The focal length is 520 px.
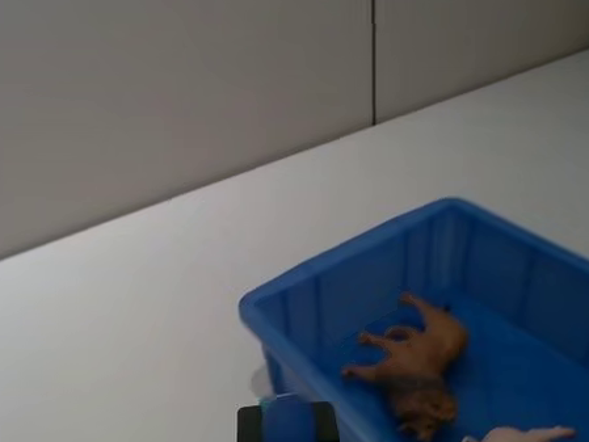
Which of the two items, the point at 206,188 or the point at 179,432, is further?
the point at 206,188

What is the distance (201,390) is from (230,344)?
4.1 cm

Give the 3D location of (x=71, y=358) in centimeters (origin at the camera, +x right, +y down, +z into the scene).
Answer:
(-15.3, 9.5, 34.1)

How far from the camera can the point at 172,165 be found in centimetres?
51.6

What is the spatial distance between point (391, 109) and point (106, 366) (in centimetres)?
46.5

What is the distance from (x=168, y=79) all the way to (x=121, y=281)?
0.636 ft

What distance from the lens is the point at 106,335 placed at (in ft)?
1.175

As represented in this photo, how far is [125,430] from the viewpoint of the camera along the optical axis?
29.4 centimetres

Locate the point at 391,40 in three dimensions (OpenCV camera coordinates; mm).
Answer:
(110, -206, 608)

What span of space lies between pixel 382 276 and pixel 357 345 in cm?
4.8

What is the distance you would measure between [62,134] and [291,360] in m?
0.318

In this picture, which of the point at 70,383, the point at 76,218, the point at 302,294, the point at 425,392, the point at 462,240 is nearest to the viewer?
the point at 425,392

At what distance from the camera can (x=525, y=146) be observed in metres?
0.570

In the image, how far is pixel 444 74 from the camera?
2.221ft

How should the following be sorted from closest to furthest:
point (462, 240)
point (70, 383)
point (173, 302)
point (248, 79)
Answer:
point (70, 383)
point (462, 240)
point (173, 302)
point (248, 79)

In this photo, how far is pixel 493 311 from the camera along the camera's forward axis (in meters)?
0.354

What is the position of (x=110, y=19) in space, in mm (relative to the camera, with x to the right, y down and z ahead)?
(-154, -169, 429)

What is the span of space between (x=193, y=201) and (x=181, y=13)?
171 millimetres

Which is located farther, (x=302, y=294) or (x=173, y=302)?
(x=173, y=302)

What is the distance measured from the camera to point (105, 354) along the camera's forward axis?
34.3 centimetres

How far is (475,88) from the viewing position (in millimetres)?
721

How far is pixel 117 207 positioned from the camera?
1.637 ft
